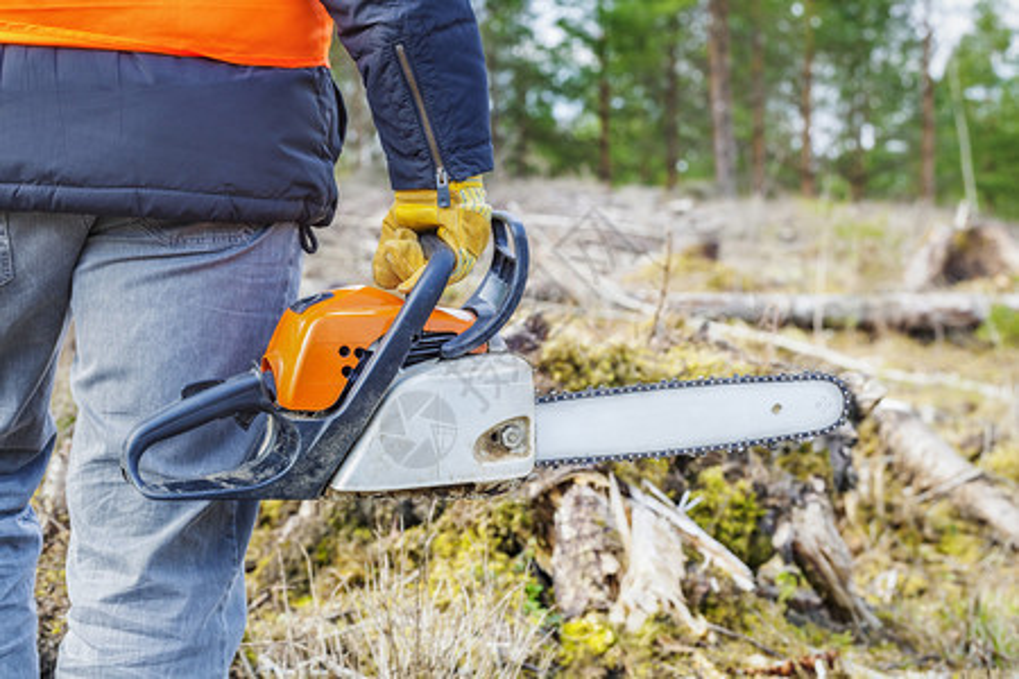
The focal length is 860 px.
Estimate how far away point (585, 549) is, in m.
2.168
